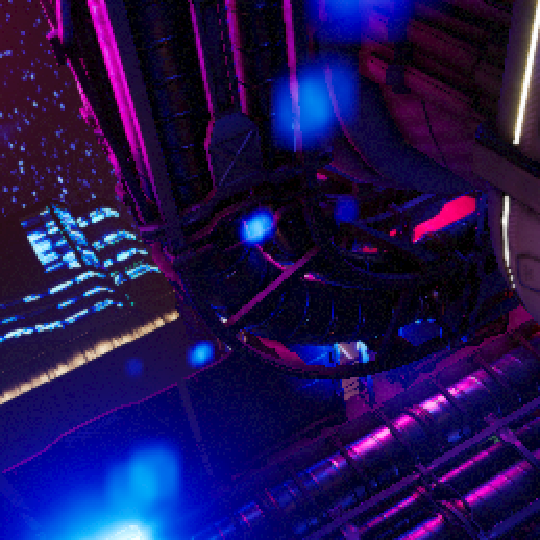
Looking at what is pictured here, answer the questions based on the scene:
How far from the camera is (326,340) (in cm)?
1316

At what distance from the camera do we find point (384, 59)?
28.8ft

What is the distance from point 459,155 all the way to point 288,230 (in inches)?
113

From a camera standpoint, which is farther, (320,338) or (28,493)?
(28,493)

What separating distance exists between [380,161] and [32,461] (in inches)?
369

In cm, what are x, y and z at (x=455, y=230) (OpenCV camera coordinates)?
(367, -75, 1372)

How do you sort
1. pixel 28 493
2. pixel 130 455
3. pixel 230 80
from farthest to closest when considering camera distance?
pixel 130 455 → pixel 28 493 → pixel 230 80

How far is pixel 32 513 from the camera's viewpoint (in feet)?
48.9

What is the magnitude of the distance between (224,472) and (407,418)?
5.43 meters

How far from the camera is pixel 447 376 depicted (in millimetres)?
20128

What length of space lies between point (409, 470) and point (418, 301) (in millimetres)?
6378

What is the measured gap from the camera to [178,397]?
15022 millimetres

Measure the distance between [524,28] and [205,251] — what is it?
518 cm

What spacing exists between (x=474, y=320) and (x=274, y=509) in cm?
717

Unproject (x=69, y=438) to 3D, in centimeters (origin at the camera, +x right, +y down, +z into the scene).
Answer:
(-432, 364, 1388)

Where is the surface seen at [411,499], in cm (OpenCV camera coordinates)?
(375, 620, 1794)

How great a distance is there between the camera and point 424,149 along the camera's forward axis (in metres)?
10.3

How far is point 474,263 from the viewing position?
1354cm

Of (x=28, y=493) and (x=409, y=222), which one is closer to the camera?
(x=28, y=493)

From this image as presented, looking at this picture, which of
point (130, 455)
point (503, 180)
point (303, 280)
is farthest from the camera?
point (130, 455)

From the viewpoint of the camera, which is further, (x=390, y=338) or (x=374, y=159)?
(x=390, y=338)

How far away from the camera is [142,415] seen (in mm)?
14746

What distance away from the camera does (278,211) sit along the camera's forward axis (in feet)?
32.8
